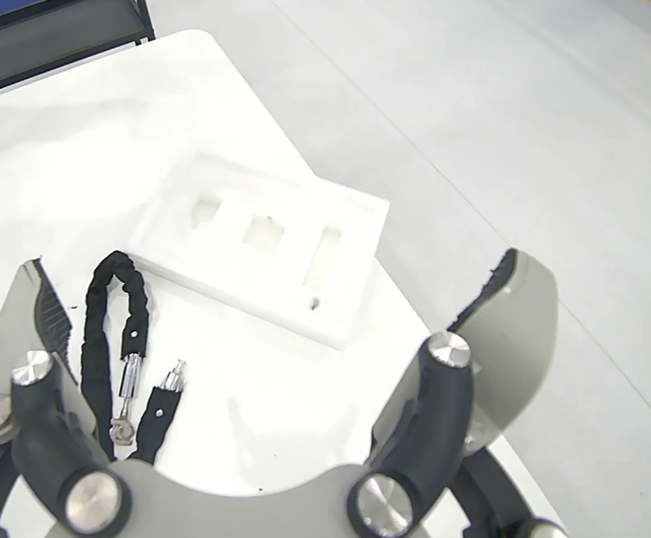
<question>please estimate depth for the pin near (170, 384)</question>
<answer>0.432 meters or so.</answer>
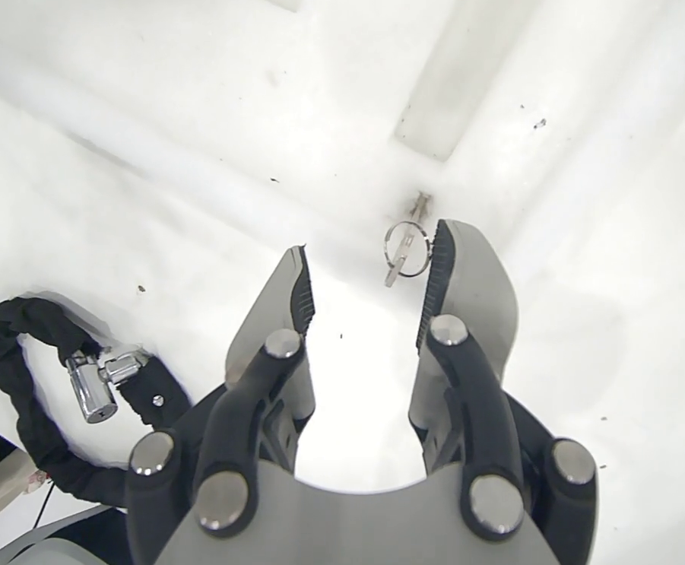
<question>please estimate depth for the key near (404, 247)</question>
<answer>0.182 meters or so.</answer>
